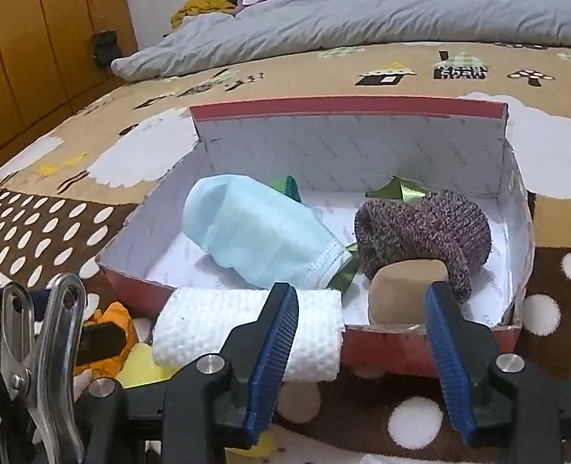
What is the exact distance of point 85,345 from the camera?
164 millimetres

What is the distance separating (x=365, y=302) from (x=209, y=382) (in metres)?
0.168

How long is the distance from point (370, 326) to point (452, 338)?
0.269 ft

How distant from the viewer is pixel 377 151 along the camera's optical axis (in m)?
0.290

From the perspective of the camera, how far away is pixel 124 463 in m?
0.064

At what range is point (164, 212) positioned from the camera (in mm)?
325

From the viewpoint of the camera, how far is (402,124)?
26.3 cm

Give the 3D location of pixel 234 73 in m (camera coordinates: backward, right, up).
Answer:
(-0.911, -0.143, 0.401)

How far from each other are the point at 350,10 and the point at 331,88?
0.474m

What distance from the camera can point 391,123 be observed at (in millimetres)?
266

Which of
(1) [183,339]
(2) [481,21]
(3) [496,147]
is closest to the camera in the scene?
(1) [183,339]

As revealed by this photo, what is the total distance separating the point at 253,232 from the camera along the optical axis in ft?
0.826

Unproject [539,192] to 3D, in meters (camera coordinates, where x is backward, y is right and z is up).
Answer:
(-0.266, 0.213, 0.030)

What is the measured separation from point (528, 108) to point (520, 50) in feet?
1.386

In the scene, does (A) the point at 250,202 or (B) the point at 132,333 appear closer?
(B) the point at 132,333

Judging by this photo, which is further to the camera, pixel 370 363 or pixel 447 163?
pixel 447 163

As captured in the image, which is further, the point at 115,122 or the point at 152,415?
the point at 115,122

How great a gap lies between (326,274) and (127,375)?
128mm

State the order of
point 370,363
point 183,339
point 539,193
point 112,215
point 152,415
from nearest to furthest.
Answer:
point 152,415 → point 183,339 → point 370,363 → point 539,193 → point 112,215

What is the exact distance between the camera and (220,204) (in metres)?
0.273

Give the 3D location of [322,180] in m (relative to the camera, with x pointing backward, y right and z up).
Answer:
(-0.333, 0.032, 0.045)

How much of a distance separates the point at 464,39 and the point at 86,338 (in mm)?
959

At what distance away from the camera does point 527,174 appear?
0.291 metres
